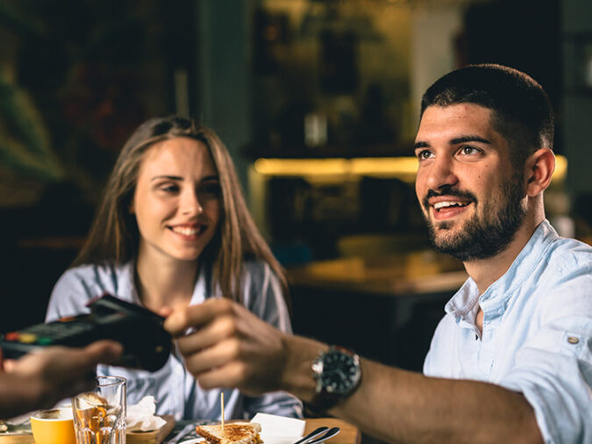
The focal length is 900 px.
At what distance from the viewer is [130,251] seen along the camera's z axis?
2553mm

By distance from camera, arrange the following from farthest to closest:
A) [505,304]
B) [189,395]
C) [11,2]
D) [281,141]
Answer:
1. [281,141]
2. [11,2]
3. [189,395]
4. [505,304]

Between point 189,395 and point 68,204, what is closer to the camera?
point 189,395

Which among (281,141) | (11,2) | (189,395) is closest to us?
(189,395)

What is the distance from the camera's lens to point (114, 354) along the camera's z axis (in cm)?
112

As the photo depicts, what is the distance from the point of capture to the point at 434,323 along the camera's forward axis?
2626 millimetres

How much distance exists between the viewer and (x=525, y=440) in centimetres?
107

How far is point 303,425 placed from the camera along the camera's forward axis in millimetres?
1781

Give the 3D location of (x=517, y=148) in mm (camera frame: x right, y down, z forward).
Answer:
(379, -125, 1537)

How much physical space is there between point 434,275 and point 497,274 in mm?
2620

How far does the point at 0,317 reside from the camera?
5.44 m

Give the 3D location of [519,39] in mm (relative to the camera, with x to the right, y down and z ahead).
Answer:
(1802, -1473, 7250)

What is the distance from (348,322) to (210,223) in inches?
80.5

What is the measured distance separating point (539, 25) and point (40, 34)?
4.05m

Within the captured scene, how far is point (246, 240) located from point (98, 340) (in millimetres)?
1397

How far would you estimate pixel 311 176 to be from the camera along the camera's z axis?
840 cm

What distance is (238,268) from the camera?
8.05ft

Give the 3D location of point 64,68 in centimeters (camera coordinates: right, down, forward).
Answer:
(-195, -129, 767)

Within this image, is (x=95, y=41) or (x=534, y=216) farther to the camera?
(x=95, y=41)

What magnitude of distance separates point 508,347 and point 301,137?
729 centimetres

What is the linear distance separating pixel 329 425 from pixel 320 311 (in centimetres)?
263

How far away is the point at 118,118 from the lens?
800cm

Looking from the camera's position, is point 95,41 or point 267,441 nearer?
point 267,441
